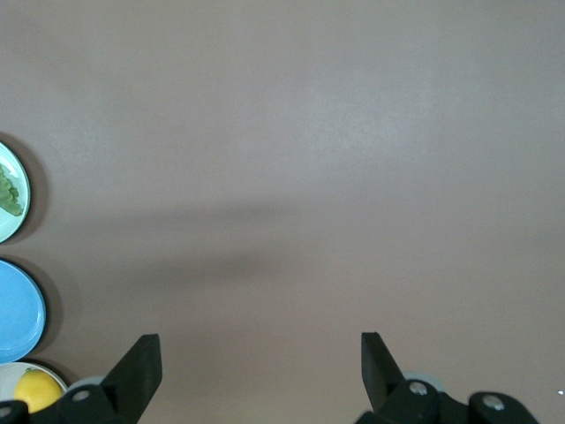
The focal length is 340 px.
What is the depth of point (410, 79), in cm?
53.6
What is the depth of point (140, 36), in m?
0.542
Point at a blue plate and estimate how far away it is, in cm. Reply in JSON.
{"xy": [22, 304], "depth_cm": 60.6}
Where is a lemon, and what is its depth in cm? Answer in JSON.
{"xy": [38, 389], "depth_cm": 58.0}
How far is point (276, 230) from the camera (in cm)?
57.6
